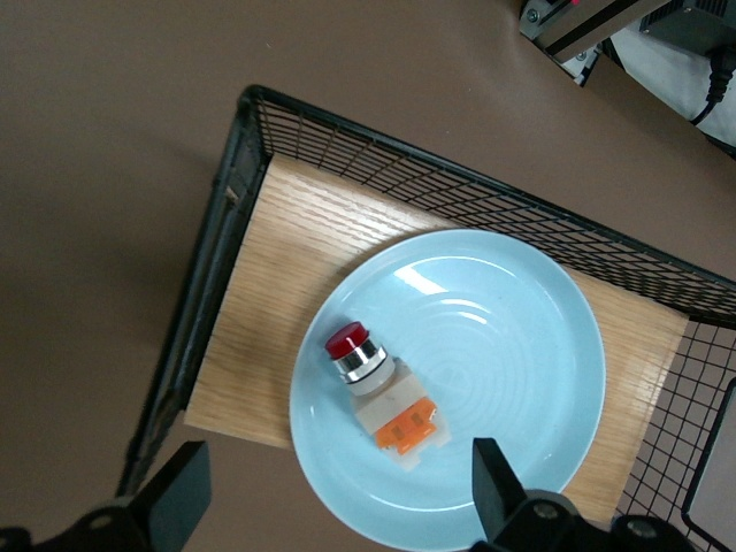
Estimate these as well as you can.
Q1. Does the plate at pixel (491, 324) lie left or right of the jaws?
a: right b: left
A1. a

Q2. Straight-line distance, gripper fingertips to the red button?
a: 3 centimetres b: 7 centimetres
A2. b

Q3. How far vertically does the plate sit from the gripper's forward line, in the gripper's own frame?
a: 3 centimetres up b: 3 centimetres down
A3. a

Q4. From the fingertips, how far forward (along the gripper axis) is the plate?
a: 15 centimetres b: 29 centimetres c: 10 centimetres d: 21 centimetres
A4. c

